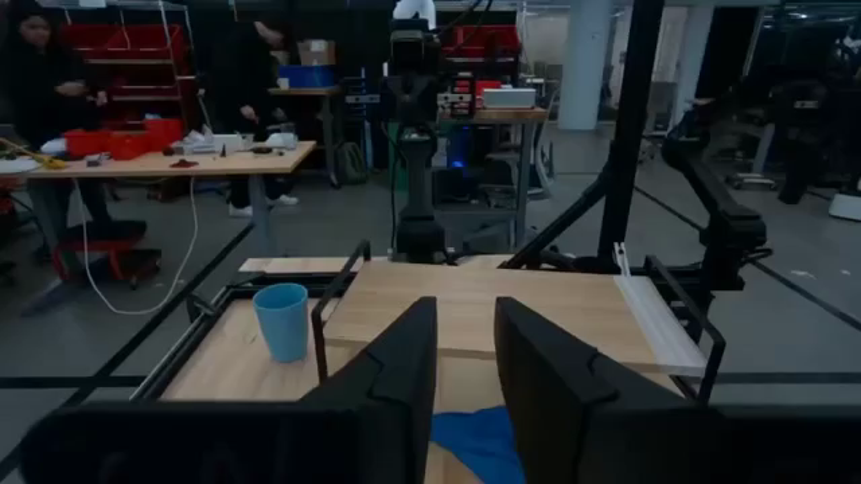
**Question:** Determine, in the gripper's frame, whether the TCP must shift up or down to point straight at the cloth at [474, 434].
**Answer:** down

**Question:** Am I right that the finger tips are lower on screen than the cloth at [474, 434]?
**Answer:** no

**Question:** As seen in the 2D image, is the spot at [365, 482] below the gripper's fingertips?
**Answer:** yes

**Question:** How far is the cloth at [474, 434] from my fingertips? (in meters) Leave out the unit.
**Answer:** 0.448

